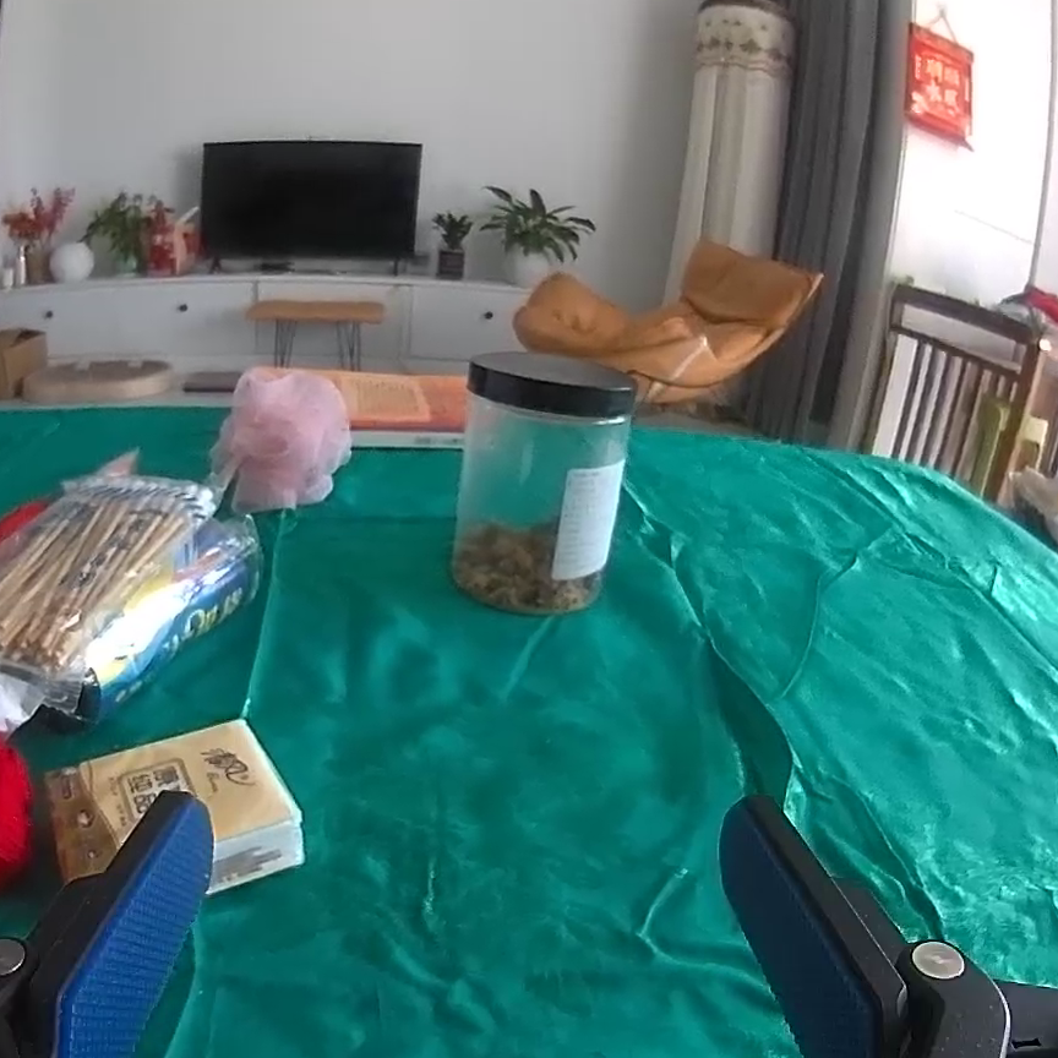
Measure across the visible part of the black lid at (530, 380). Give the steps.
Physical size: about 7.7 cm
Edge pixels: (470, 370), (636, 398)
Size in pixels = sqrt((636 - 470)^2 + (398 - 370)^2) = 168 px
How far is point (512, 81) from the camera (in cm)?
237.6
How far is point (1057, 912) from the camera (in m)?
0.200
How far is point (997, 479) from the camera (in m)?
1.643
